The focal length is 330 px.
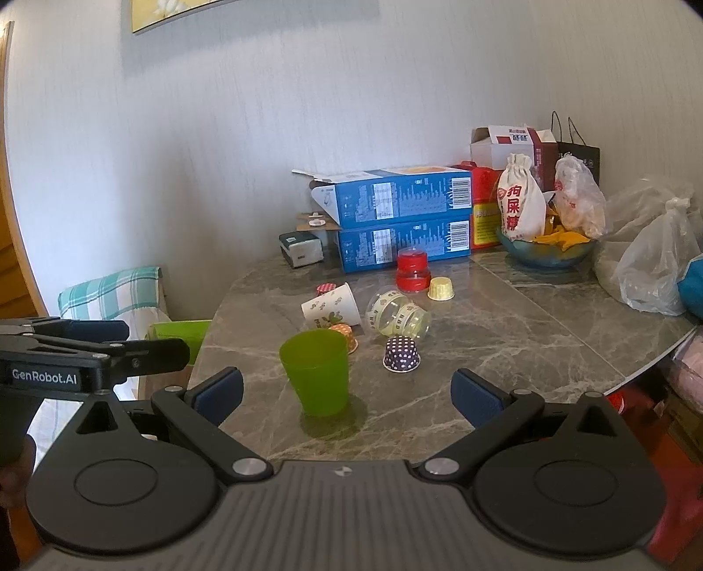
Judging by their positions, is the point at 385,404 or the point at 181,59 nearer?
the point at 385,404

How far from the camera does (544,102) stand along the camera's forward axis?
0.84 meters

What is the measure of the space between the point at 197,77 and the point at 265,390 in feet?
2.80

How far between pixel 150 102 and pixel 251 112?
12.68 inches

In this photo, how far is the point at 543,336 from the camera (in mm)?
416

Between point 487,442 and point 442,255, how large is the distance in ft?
2.32

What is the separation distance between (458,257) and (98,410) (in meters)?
0.76

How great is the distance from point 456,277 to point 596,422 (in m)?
0.60

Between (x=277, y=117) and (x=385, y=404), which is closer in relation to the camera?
(x=385, y=404)

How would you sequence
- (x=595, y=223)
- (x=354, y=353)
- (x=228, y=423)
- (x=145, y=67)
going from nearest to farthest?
(x=228, y=423) → (x=354, y=353) → (x=595, y=223) → (x=145, y=67)

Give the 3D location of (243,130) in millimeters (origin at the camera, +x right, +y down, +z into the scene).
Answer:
(-291, -456, 789)

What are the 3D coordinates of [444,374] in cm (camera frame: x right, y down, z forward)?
(11.9, 9.9, 38.8)

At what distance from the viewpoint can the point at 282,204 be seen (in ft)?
2.93

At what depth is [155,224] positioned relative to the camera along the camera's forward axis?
0.85 m

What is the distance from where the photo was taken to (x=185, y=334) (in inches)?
24.48

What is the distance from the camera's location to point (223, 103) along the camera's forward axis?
2.448ft

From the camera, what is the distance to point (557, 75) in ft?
2.42

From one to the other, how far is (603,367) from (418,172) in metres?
0.53

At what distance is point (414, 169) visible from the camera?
2.543 feet

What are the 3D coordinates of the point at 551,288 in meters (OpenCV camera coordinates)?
(0.381, -0.013, 0.533)

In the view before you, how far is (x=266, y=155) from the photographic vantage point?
32.65 inches

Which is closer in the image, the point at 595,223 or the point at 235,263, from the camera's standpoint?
the point at 595,223

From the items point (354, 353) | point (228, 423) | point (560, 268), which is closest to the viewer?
point (228, 423)
